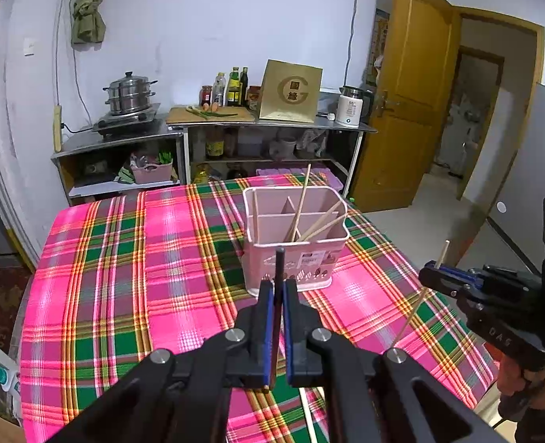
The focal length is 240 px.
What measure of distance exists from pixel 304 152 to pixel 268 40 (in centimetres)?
82.3

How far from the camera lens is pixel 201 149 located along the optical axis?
1430mm

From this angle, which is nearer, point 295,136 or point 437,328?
point 437,328

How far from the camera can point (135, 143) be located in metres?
1.102

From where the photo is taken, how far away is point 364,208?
1828 mm

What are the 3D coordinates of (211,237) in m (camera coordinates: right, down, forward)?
(-0.120, 0.031, 0.470)

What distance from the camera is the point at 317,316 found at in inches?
3.53

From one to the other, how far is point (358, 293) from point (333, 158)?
4.765 ft

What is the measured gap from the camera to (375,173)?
164.2cm

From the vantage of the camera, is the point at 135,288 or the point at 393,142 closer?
the point at 135,288

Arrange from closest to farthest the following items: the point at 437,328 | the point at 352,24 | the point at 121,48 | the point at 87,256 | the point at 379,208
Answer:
1. the point at 437,328
2. the point at 87,256
3. the point at 121,48
4. the point at 352,24
5. the point at 379,208

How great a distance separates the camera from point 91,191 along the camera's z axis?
1.047m

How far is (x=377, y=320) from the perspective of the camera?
1.139ft

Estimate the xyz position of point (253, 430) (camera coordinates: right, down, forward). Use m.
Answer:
(-0.024, 0.246, 0.207)

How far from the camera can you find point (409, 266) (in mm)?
450

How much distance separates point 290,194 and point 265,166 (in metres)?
1.277

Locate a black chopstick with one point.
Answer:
[279,269]

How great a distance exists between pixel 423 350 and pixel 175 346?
38.1cm
